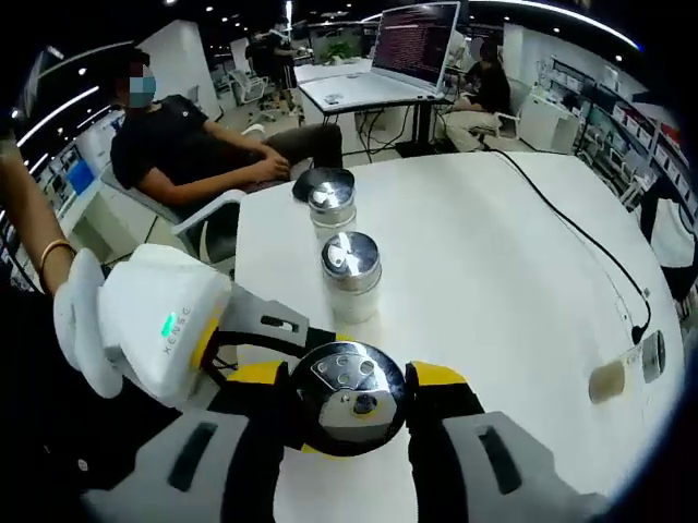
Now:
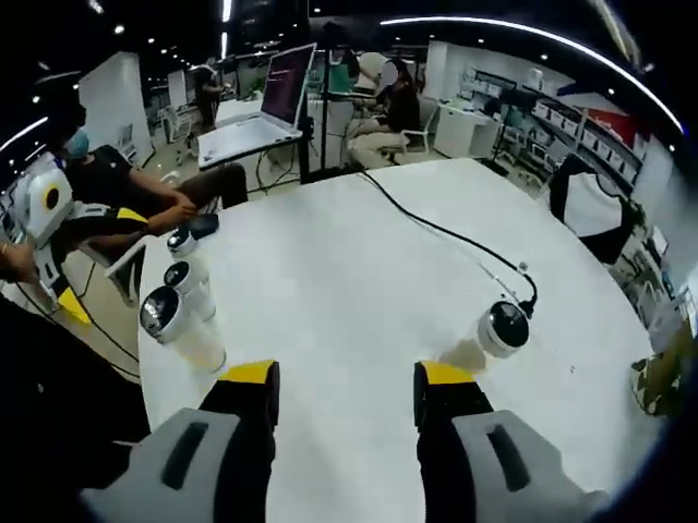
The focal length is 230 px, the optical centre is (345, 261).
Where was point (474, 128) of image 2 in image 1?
[558, 121]
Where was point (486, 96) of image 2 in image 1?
[565, 88]
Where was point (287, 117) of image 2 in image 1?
[422, 73]
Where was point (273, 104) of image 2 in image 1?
[394, 59]
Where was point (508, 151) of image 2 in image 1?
[587, 152]
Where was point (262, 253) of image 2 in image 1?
[423, 228]
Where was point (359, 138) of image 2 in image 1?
[451, 115]
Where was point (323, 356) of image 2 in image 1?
[510, 371]
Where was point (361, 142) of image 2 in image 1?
[454, 119]
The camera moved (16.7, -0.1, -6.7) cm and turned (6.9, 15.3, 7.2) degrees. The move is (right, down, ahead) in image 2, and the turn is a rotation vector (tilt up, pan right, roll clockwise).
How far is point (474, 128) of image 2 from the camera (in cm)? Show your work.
In image 1: (558, 121)
Lens distortion: too large to triangulate
Depth ≈ 260.1 cm
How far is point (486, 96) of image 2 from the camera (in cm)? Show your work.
In image 1: (565, 88)
Lens distortion: too large to triangulate
Depth ≈ 336.1 cm
